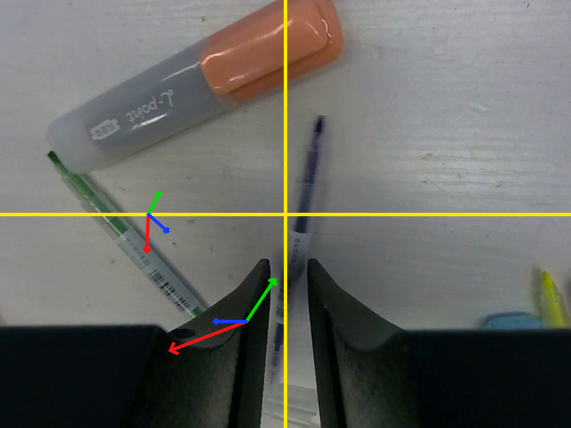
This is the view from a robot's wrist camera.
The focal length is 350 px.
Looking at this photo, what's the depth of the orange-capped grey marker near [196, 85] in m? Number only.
0.117
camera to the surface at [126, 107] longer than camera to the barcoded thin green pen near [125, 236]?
No
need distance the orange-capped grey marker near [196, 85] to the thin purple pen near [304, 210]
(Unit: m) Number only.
0.063
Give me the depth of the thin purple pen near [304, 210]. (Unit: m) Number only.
0.146
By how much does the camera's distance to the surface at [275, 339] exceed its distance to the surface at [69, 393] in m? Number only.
0.145
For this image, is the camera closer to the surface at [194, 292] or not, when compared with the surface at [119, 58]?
No
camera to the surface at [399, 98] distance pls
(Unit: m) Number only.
0.124
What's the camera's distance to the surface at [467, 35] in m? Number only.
0.113
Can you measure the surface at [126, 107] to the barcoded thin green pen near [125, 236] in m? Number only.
0.062
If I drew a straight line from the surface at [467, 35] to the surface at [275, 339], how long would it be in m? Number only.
0.151
